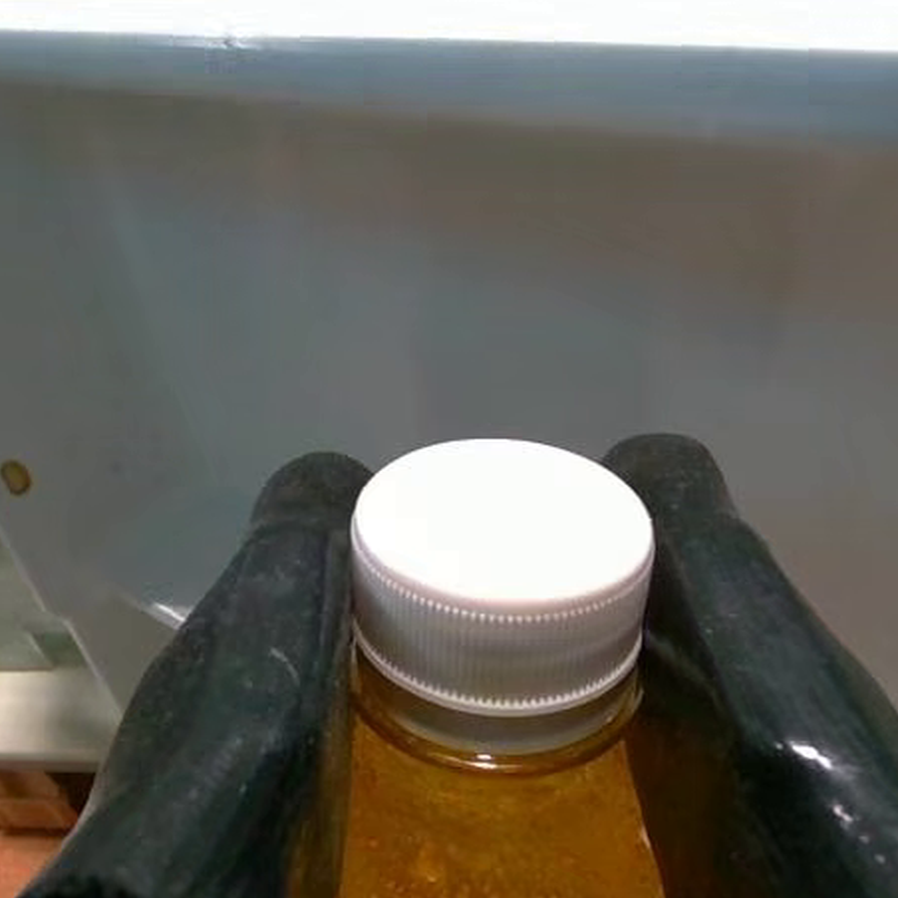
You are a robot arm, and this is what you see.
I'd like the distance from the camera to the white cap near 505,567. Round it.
Maybe 7 cm.
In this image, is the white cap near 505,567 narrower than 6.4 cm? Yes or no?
Yes
